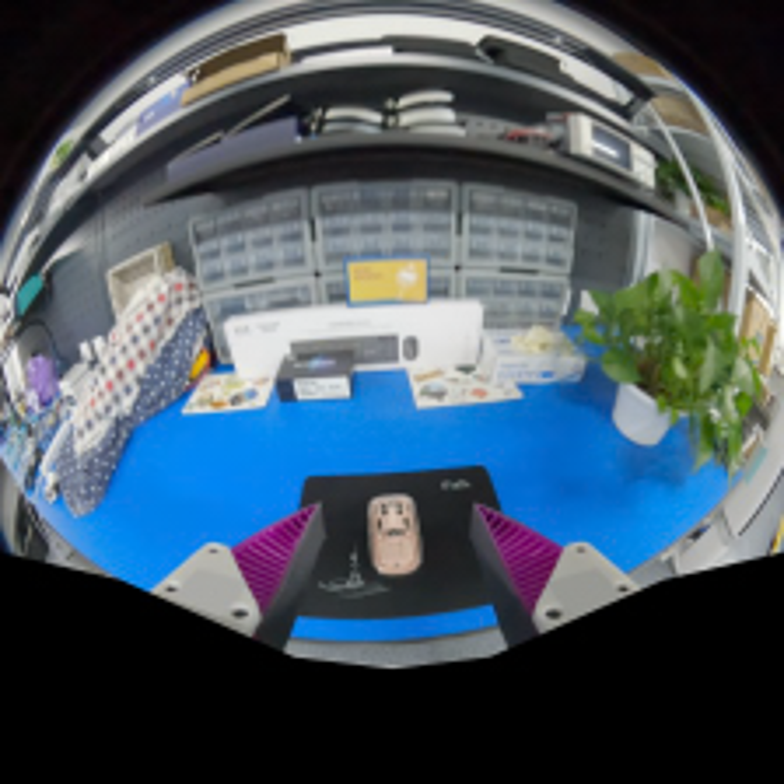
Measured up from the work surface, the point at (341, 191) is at 37.6 centimeters.
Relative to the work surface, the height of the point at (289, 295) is 16.6 centimeters.
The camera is 34.0 centimeters above the work surface.
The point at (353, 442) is 0.0 centimeters above the work surface.
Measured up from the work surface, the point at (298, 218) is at 33.0 centimeters.
